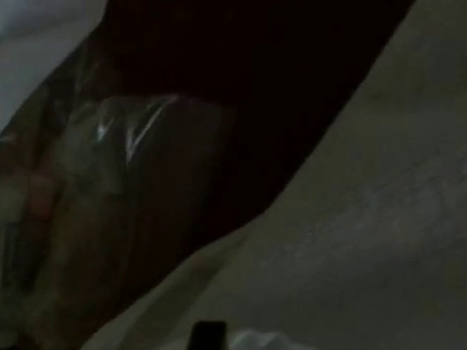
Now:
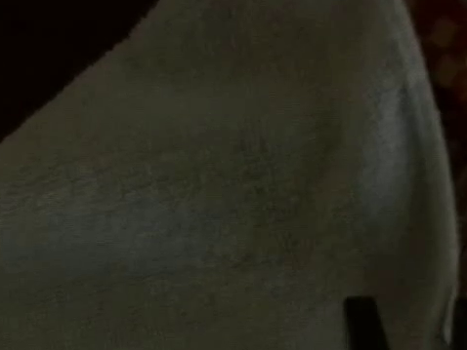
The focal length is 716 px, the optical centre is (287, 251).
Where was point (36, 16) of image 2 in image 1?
[282, 90]
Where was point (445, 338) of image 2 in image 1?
out of view
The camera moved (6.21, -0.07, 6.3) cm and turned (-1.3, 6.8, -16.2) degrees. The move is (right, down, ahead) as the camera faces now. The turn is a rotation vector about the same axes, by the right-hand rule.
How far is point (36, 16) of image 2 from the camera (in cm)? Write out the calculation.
Match in image 1: (282, 90)
Lens distortion: small
Corrected for the turn = (282, 90) rotated by (1.3, -6.8, 16.2) degrees = (246, 65)
Parallax in x = 246 − 36 = 210 px
Pixels from centre = 246 − 287 = -41 px
Depth = (focal length × move right − pixels from centre × move ahead) ÷ parallax = (716 × 6.21 − (-41) × 6.3) ÷ 210 = (4446.36 − (-258.3)) ÷ 210 = 4704.66 ÷ 210 = 22.4 cm
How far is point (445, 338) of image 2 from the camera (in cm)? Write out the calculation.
Match in image 1: out of view, so can't triangulate
Depth by eye ≈ 17.9 cm
